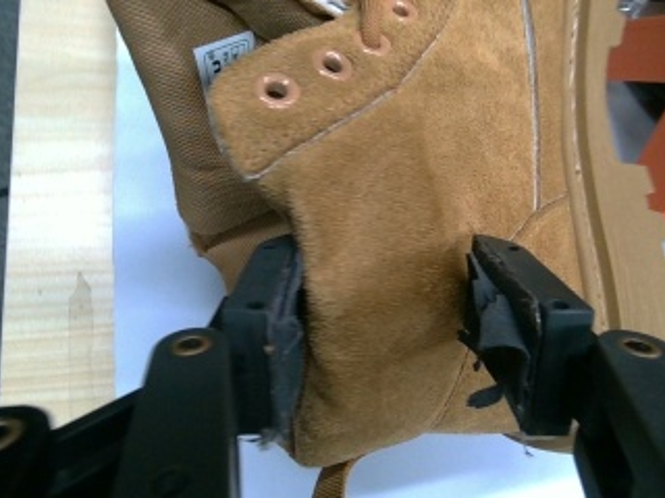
Query: How far does the spot at (447, 411) lie from the point of view of this shot?
Result: 123 mm.
Query: The spot at (501, 61) is how far from the camera?
Result: 133 mm.
Query: Identify whichever of the spot at (516, 84) and the spot at (653, 152) lies farther from the camera.
Result: The spot at (653, 152).
Query: The spot at (107, 113) to the spot at (551, 140), how far?
Result: 204 mm.
Query: depth of the spot at (497, 438)
Result: 208 mm.
